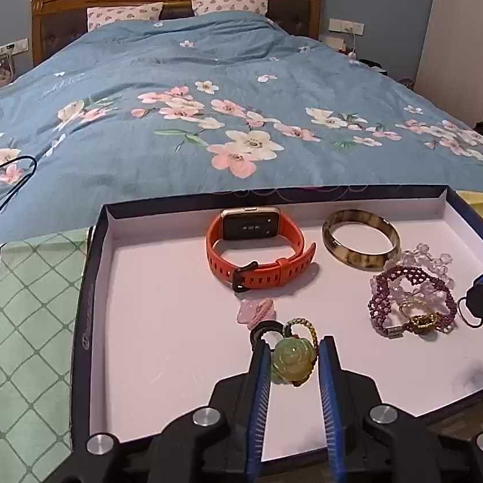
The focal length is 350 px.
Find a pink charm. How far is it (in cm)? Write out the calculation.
Pixel: (261, 309)
Endpoints: (237, 314), (274, 313)
Apparent span = sqrt((274 - 237)**2 + (314 - 313)**2) = 37 px
True span ~ 2.2 cm
Depth = focal length * true span / apparent span = 350 * 2.2 / 37 = 20.8 cm
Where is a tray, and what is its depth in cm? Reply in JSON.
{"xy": [160, 333], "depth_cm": 18.9}
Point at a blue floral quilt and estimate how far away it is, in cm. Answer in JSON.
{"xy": [220, 101], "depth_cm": 71.1}
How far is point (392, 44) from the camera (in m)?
2.149
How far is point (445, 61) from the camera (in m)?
2.015
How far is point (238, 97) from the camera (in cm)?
77.4
